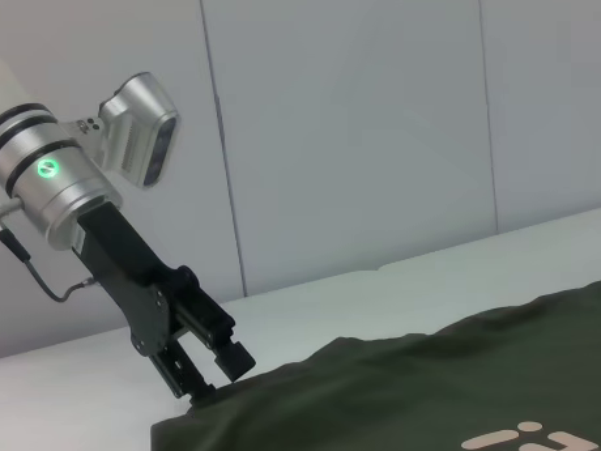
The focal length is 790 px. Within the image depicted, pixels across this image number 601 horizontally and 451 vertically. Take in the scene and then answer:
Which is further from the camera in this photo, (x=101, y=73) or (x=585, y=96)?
(x=585, y=96)

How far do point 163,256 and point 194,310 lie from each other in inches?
15.73

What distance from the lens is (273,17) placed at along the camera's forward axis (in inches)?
36.71

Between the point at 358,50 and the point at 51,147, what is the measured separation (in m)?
0.540

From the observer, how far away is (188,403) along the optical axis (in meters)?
0.591

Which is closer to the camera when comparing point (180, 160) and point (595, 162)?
point (180, 160)

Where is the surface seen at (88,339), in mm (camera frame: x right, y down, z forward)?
(-218, 117, 823)

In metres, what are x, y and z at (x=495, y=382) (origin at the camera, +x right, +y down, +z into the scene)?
(0.130, 0.105, 0.523)

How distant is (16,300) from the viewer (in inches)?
32.48

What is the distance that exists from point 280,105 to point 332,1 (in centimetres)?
14.2

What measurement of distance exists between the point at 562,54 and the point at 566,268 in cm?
42.4

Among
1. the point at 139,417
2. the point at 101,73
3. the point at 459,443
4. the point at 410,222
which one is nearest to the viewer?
the point at 459,443

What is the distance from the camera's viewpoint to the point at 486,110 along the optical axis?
1080 mm

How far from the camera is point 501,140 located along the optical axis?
1.096 m

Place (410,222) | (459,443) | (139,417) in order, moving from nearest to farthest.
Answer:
(459,443), (139,417), (410,222)

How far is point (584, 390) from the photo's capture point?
492 millimetres

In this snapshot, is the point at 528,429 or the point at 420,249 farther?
the point at 420,249

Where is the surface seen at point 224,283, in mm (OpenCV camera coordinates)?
(-89, 67, 926)

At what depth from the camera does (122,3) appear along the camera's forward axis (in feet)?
2.811

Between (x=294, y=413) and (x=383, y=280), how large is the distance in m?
0.422

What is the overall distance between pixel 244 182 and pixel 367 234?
0.594 ft

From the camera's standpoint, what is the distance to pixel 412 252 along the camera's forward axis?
1040 millimetres

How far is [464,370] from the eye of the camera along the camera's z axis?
553mm
